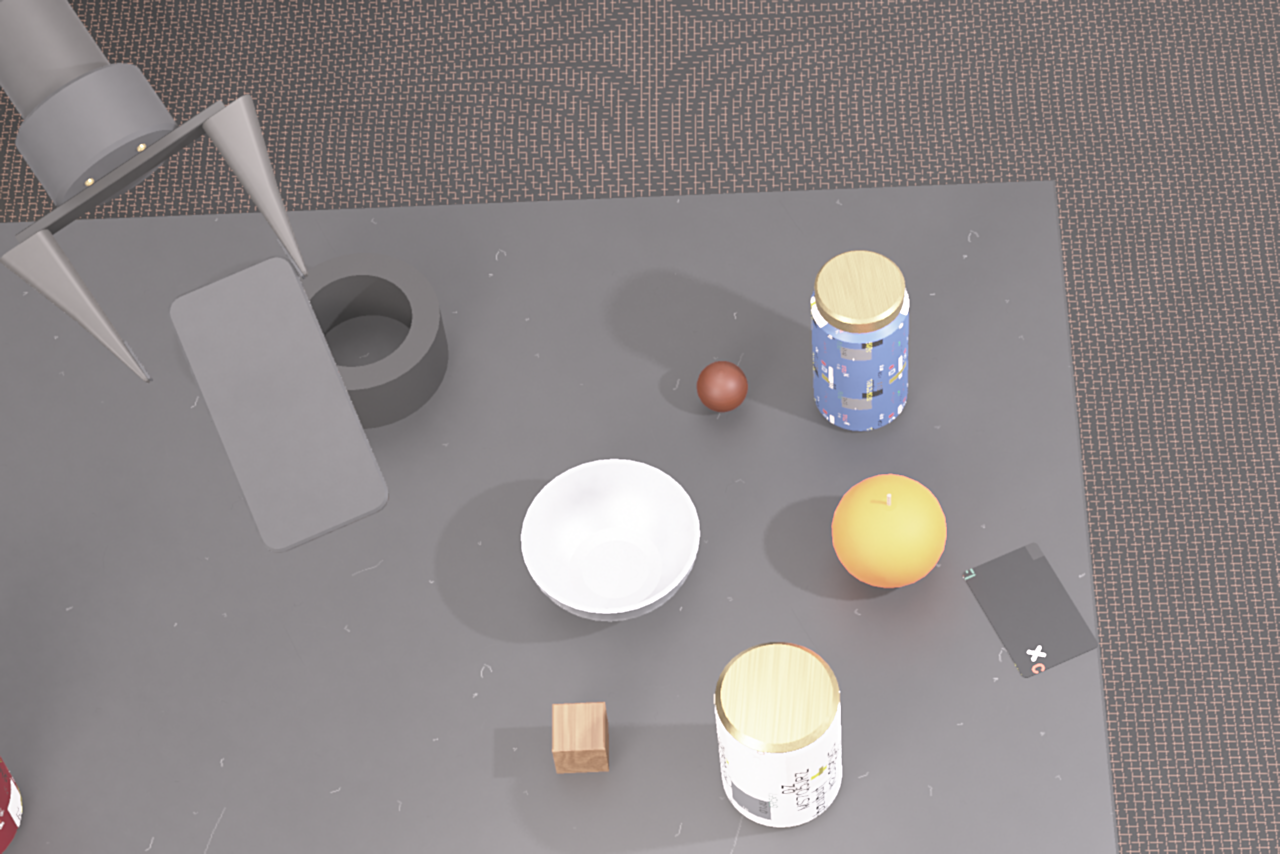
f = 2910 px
the jar at [860, 340] vs point [275, 326] nearer camera: Point [275, 326]
the card at [1030, 610] distance to camera: 6.1 feet
the block at [580, 737] z distance from camera: 5.9 feet
the jar at [860, 340] / the card at [1030, 610] distance: 0.7 feet
